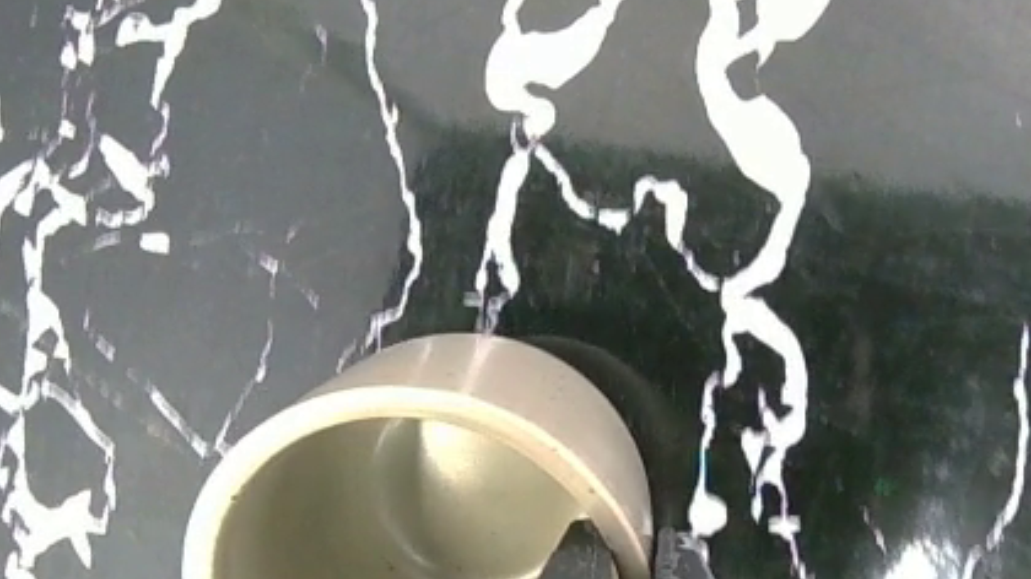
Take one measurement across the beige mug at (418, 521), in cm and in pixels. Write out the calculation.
Physical size: about 6.5 cm
Edges: (194, 506), (652, 538)
Apparent size = sqrt((652 - 194)^2 + (538 - 506)^2) = 459 px
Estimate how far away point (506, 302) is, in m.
0.185
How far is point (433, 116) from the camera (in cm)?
18.4
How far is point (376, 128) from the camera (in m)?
0.186
